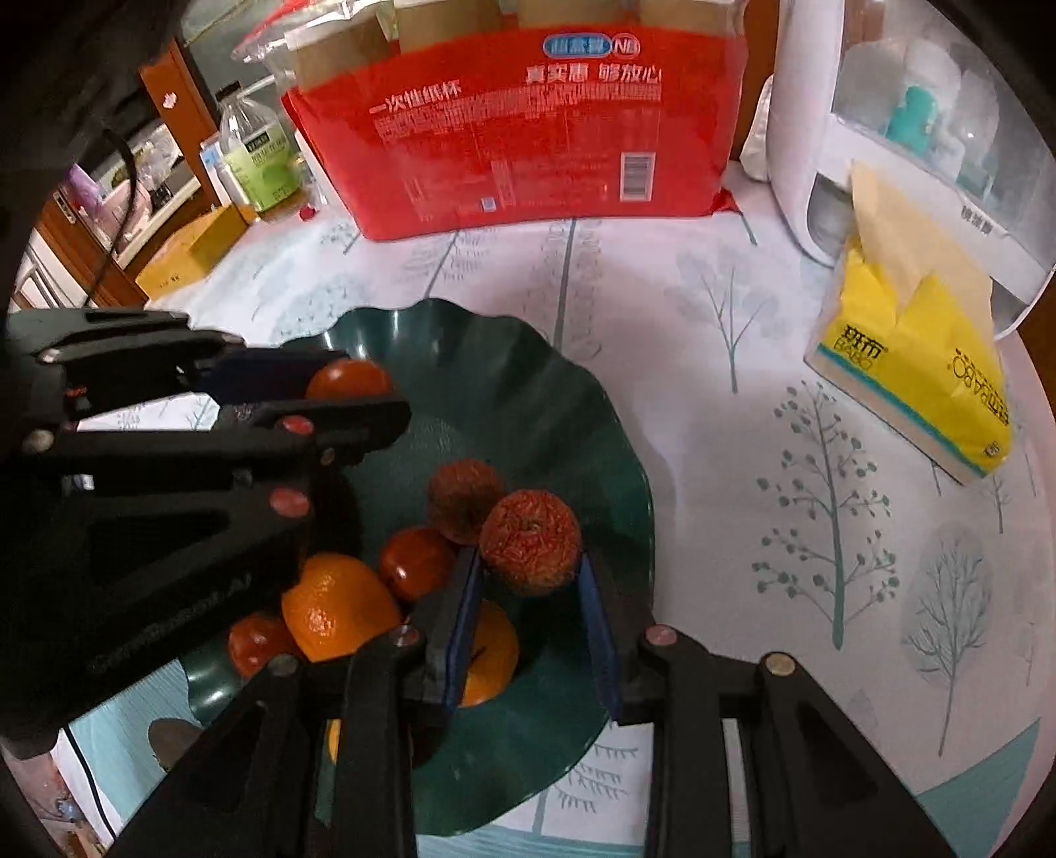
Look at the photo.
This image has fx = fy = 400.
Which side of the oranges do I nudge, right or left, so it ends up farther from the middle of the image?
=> Right
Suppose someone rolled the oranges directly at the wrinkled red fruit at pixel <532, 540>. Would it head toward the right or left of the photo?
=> Right
